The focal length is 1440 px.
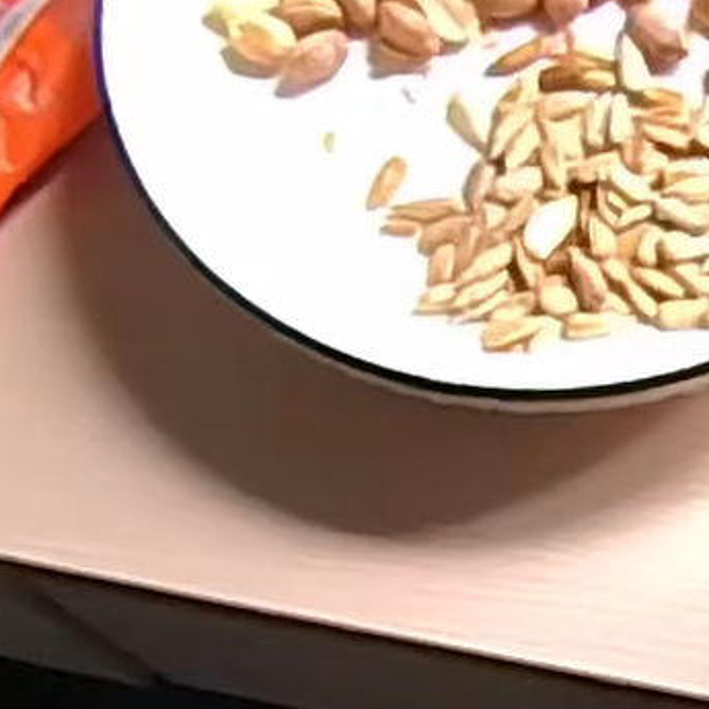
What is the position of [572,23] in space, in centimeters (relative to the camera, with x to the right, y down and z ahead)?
(4.8, -7.3, 31.2)

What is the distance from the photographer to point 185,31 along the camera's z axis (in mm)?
319

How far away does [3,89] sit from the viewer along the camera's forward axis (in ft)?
1.053

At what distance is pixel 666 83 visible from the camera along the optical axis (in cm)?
30.3

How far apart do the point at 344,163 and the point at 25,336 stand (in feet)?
0.250

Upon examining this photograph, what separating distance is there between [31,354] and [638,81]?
0.462 feet

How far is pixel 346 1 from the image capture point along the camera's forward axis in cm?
31.9

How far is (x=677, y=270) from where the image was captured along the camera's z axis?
280 millimetres

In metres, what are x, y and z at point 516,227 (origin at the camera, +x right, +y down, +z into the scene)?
(0.033, -0.026, 0.291)

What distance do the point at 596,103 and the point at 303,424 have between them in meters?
0.092

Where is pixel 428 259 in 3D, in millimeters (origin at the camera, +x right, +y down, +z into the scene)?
(15, -20, 298)

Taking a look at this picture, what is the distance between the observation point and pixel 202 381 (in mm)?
306

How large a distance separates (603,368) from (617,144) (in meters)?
0.051

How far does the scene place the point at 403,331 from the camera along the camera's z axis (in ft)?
0.936

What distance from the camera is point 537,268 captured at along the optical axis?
287 mm

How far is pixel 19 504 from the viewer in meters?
0.304

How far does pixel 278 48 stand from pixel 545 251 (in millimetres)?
78

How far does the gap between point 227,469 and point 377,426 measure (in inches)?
1.25
